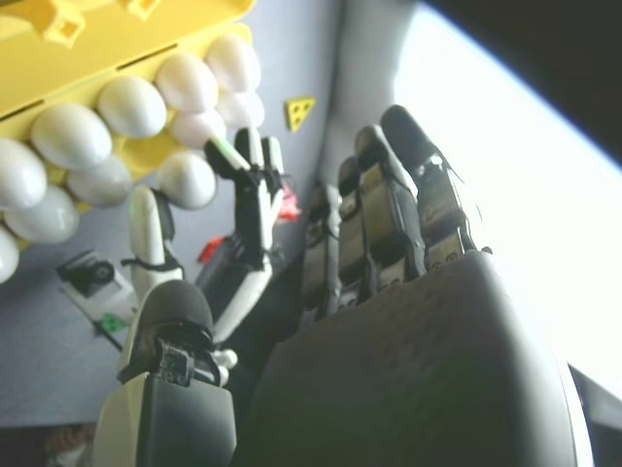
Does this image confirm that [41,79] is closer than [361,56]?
Yes

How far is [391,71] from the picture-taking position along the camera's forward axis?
0.40 m

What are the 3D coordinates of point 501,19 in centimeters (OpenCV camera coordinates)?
(16.6, -22.4, 30.9)

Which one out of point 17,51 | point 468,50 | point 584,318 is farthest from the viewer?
point 584,318

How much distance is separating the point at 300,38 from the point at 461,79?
0.614 feet

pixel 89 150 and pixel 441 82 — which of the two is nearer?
pixel 89 150

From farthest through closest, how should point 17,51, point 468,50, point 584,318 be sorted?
point 584,318 > point 468,50 > point 17,51

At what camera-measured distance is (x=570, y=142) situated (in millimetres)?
345

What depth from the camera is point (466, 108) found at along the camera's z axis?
1.254 ft

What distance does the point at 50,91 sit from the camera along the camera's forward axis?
18.4cm

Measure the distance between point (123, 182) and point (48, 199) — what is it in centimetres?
4.9

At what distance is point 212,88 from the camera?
0.24 meters

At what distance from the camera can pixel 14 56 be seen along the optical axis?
0.17 m

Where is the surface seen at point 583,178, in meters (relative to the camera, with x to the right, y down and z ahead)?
(0.287, -0.079, 0.362)

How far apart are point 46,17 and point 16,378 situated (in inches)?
16.05

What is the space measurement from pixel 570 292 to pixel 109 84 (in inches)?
23.68

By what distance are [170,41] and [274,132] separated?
0.735 feet

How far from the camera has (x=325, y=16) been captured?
0.37 metres

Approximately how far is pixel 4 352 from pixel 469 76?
1.901ft

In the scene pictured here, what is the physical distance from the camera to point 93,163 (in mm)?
206

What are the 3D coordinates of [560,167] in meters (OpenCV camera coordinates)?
(0.264, -0.093, 0.369)

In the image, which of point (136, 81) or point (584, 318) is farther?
point (584, 318)

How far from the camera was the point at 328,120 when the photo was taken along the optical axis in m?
0.53
